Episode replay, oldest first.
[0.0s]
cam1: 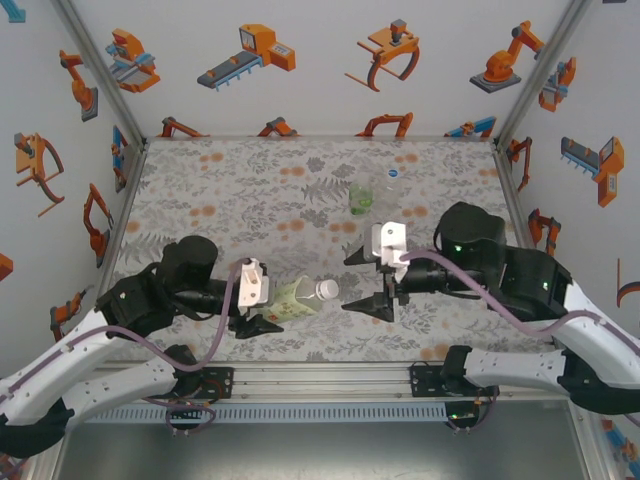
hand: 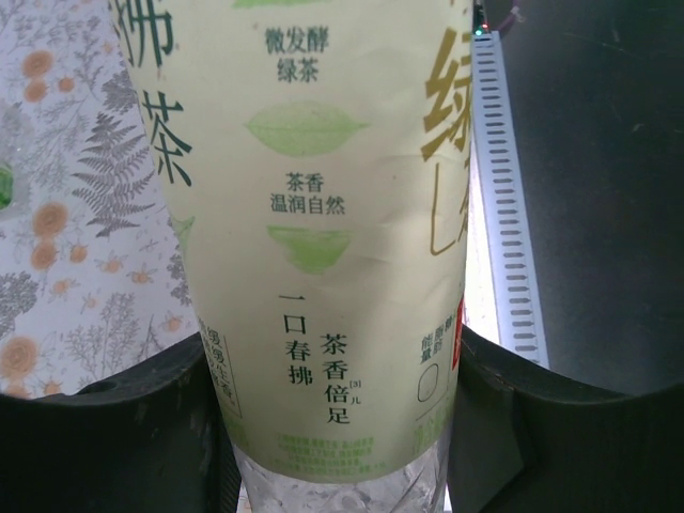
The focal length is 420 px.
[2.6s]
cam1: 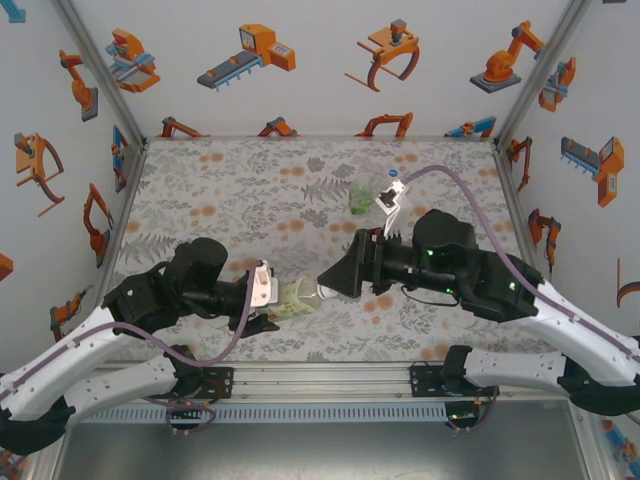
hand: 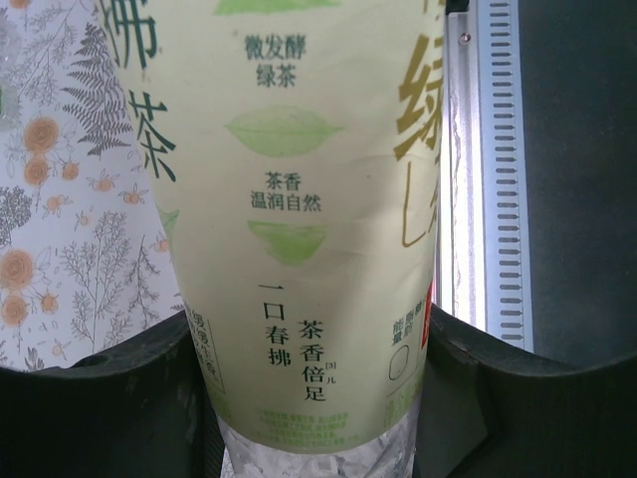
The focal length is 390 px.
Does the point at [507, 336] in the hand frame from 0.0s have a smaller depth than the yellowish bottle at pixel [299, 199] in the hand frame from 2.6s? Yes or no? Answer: No
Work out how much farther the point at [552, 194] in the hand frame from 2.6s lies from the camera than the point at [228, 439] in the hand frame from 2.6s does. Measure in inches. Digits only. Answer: 10.6
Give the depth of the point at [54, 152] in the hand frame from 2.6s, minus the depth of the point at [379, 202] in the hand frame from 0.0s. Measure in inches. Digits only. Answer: 14.0
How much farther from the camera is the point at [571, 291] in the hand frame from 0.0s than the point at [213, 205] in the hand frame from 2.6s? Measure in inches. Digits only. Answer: 12.8
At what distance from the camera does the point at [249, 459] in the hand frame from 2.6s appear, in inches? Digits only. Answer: 3.6
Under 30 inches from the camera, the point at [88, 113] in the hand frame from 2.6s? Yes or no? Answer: Yes
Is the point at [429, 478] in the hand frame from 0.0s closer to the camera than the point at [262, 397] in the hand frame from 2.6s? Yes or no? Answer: No
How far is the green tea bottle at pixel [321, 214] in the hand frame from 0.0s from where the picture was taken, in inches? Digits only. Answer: 2.4
